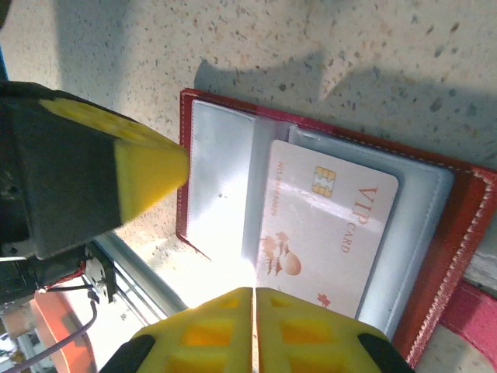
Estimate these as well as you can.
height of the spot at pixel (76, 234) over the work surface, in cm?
8.5 centimeters

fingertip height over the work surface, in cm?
6.0 centimeters

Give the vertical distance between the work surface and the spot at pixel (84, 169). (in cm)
7.9 centimeters

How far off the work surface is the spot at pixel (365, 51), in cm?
0.0 centimeters

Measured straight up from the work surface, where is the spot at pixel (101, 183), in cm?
7.4 centimeters

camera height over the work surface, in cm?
11.6 centimeters

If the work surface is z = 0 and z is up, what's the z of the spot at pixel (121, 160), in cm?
6.7 centimeters

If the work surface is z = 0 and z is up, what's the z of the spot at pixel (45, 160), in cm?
8.9 centimeters

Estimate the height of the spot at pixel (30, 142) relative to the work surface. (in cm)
9.2 centimeters

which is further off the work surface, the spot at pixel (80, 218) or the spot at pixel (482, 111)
the spot at pixel (80, 218)

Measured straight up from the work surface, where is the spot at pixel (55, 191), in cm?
8.8 centimeters

